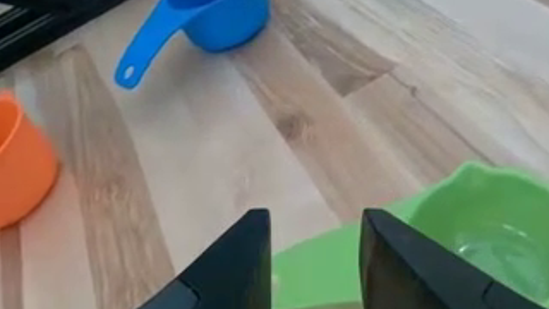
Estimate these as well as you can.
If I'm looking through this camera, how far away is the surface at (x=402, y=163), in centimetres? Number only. 29.0
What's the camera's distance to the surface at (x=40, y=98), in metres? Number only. 0.478
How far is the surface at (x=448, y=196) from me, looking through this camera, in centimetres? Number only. 23.3
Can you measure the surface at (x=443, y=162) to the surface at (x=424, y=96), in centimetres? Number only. 5.1
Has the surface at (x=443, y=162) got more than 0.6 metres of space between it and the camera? No.
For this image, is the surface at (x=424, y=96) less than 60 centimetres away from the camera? Yes.
